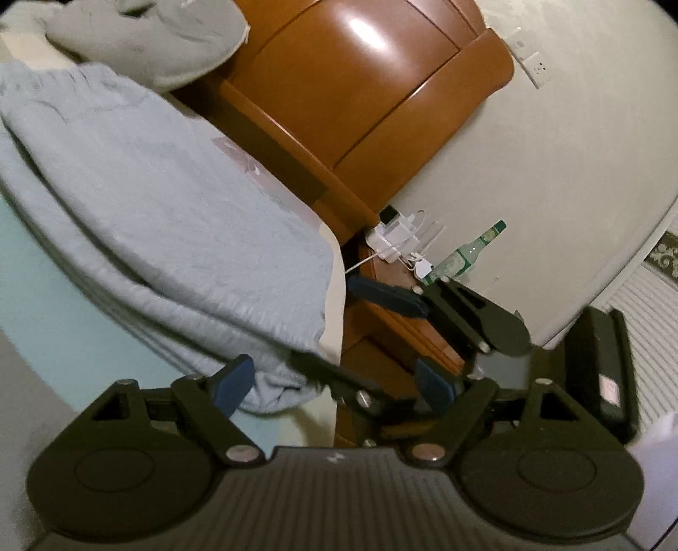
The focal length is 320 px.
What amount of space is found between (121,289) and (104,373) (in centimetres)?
4.3

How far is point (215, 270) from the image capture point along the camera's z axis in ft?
0.647

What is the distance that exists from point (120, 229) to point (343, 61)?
50.1 cm

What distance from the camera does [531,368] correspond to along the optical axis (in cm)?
16.6

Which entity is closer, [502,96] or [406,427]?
[406,427]

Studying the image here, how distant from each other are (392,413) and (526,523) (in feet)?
0.386

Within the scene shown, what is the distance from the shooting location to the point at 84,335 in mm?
122

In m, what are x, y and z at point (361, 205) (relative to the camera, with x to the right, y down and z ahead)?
(0.046, -0.144, 0.551)

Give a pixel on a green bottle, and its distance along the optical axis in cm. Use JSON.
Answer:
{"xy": [461, 254], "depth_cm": 64.5}

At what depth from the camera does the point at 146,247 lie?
152mm

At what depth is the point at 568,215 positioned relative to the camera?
735 millimetres

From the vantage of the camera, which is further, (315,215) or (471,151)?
(471,151)

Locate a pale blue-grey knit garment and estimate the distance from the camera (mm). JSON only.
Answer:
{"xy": [169, 220], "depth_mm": 184}

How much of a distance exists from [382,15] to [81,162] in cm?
58.0

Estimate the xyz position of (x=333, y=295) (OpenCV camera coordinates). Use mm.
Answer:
(-3, 12, 394)

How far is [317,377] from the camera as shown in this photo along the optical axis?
0.562 feet

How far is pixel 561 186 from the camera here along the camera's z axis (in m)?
0.704

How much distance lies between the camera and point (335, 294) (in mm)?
401

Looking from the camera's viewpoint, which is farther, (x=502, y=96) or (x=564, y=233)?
(x=564, y=233)
